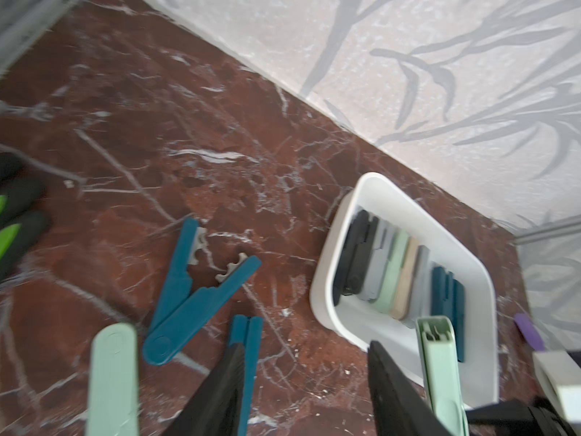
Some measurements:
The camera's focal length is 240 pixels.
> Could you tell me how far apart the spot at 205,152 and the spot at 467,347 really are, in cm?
54.1 cm
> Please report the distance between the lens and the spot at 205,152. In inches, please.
13.8 in
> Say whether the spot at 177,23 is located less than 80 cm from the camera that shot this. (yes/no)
Yes
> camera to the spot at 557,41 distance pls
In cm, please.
33.7 cm
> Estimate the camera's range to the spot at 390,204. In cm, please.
42.5 cm
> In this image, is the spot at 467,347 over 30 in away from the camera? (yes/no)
No
